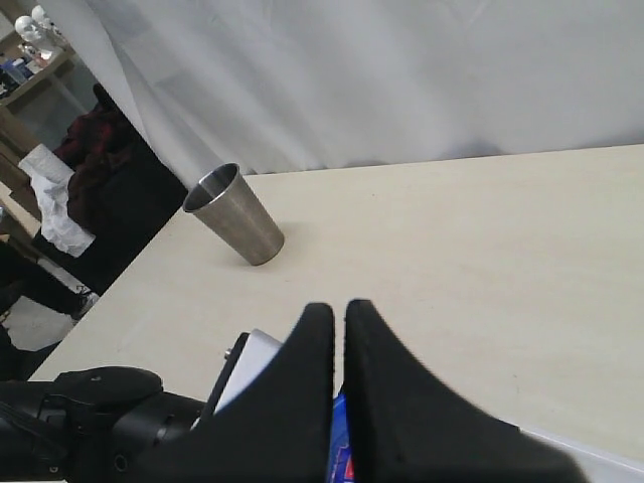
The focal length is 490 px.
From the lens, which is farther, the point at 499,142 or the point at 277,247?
the point at 277,247

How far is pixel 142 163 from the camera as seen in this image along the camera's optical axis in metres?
0.971

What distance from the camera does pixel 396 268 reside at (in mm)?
527

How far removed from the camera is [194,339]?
2.079 feet

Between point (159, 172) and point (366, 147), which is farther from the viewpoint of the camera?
point (159, 172)

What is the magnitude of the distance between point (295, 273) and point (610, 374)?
363 millimetres

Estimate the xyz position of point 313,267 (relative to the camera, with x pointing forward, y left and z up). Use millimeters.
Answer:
(607, 10, -57)

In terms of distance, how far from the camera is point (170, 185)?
1.005 meters

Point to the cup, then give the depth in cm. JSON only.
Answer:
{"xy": [236, 213], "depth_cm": 62.8}

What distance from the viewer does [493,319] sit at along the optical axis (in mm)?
420

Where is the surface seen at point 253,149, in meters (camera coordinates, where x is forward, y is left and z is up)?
(0.833, 0.115, 0.120)

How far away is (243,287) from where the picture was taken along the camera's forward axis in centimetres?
66.0

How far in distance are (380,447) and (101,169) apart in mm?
988

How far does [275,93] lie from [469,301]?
40.5 centimetres

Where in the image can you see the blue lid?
(341, 448)

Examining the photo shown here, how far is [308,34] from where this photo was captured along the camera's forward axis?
590mm

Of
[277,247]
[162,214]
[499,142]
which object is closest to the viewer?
[499,142]

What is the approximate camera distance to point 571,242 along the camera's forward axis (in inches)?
17.07

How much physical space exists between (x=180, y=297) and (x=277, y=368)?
2.245ft
